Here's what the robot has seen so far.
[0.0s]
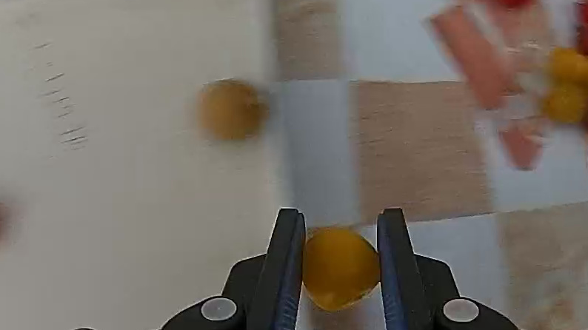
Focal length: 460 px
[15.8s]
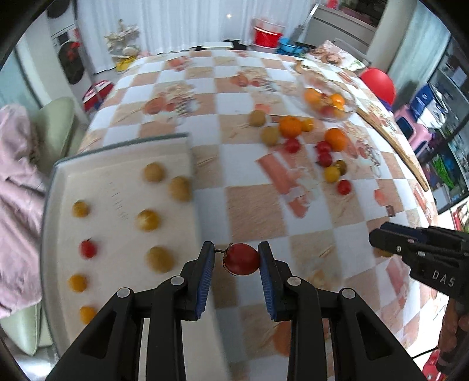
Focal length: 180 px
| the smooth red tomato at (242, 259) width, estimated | 25mm. |
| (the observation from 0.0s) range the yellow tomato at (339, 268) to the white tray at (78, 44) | 161mm. |
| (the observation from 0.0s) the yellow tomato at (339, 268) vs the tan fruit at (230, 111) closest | The yellow tomato. |
